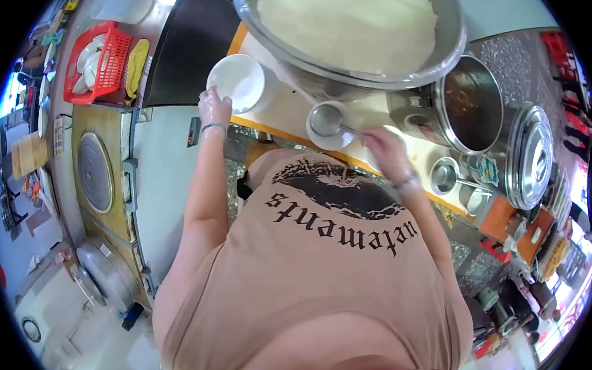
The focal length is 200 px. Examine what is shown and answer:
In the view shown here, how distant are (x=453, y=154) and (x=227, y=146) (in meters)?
1.392

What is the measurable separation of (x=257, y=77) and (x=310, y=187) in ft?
1.333

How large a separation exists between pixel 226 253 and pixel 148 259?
110.7 centimetres

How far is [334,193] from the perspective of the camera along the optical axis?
247 mm

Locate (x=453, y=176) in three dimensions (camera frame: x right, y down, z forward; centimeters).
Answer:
(72.7, -4.6, 72.3)

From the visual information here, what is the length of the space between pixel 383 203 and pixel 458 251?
7.436 ft

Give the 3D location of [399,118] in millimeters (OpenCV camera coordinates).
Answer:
(385, -254, 655)

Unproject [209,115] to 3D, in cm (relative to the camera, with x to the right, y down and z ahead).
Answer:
(-19.1, -15.6, 39.8)

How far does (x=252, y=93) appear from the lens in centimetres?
50.5

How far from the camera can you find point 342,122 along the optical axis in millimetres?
676

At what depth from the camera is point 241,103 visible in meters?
0.521

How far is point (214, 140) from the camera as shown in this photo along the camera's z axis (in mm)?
381

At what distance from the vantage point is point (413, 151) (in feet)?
2.379

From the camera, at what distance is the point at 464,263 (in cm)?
155.9

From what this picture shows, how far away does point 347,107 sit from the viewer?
657 millimetres

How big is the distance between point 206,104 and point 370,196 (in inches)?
15.42

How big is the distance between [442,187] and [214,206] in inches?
36.59

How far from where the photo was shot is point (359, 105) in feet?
2.146
